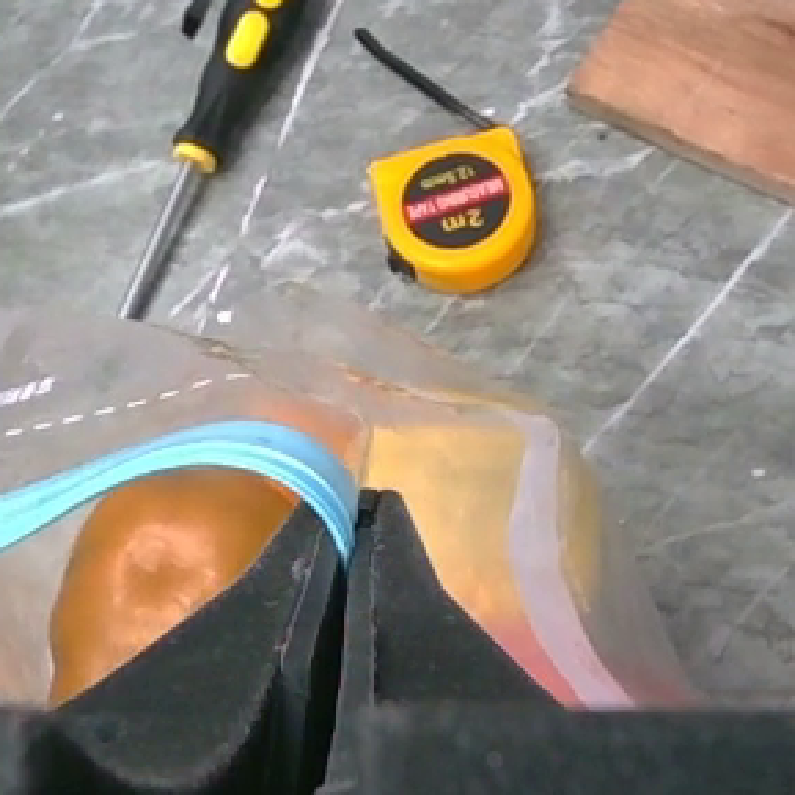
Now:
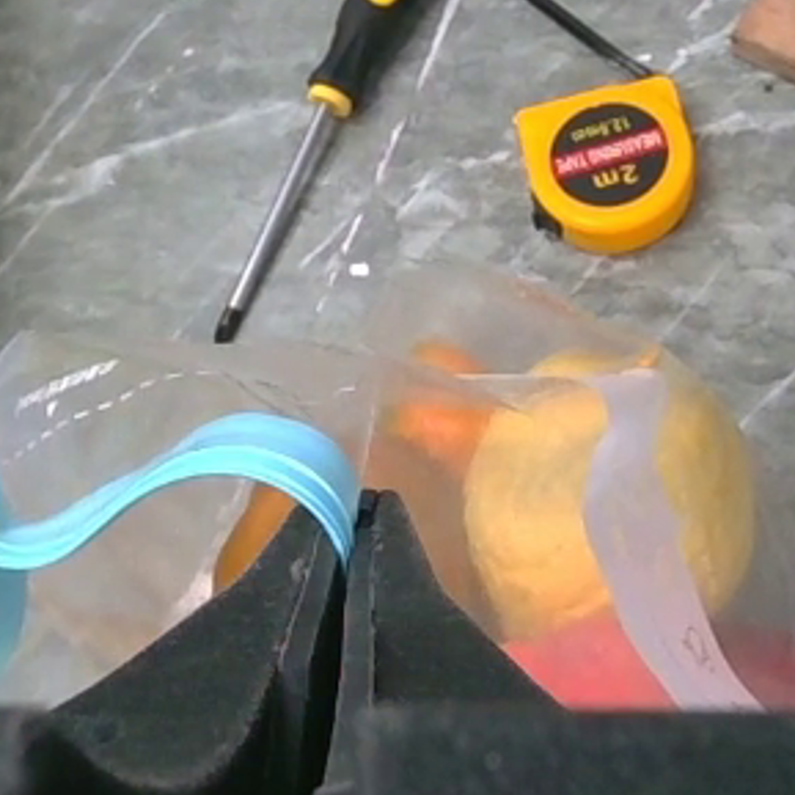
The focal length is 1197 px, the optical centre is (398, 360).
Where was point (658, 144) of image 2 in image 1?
[501, 189]
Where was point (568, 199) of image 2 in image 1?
[419, 243]
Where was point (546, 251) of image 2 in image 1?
[402, 293]
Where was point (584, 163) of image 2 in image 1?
[433, 209]
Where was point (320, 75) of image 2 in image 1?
[184, 134]
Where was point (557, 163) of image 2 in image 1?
[408, 210]
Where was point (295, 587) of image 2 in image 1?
on the gripper
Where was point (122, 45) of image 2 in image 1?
out of view
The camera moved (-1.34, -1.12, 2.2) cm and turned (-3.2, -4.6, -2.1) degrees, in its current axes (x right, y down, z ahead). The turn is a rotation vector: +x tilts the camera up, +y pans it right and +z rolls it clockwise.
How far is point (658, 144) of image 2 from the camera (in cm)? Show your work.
Match in image 1: (501, 189)
Lens distortion: small
Corrected for the turn = (501, 189) rotated by (3.2, 4.6, 2.1) degrees = (608, 124)
Parallax in x = 608 - 658 = -50 px
Pixels from centre = 608 - 398 = 210 px
Depth = (focal length * move right - pixels from centre * move ahead) / parallax = (1197 * (-1.34) - 210 * 2.2) / (-50) = (-1603.98 - 462) / (-50) = -2065.98 / (-50) = 41.3 cm
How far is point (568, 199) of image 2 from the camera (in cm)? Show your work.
Match in image 1: (419, 243)
Lens distortion: small
Corrected for the turn = (419, 243) rotated by (3.2, 4.6, 2.1) degrees = (522, 177)
Parallax in x = 522 - 568 = -46 px
Pixels from centre = 522 - 398 = 124 px
Depth = (focal length * move right - pixels from centre * move ahead) / parallax = (1197 * (-1.34) - 124 * 2.2) / (-46) = (-1603.98 - 272.8) / (-46) = -1876.78 / (-46) = 40.8 cm
